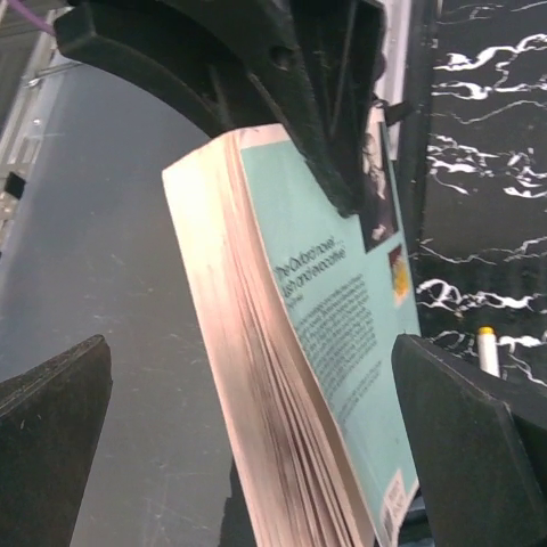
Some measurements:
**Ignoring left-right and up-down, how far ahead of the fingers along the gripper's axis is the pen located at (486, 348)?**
13 centimeters

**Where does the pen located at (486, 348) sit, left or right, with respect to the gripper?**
Right

